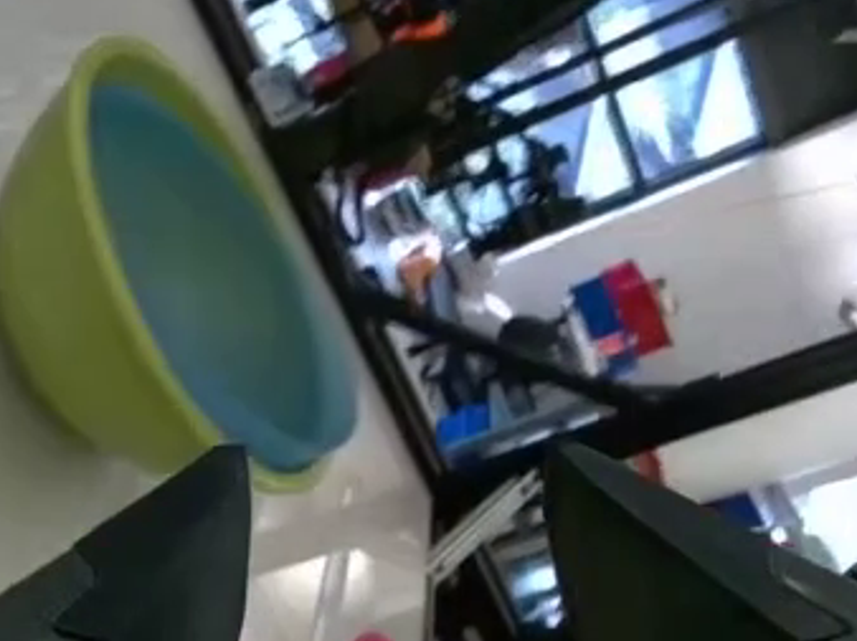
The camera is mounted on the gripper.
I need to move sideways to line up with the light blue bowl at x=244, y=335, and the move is five centimetres left.
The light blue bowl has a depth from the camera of forty centimetres.
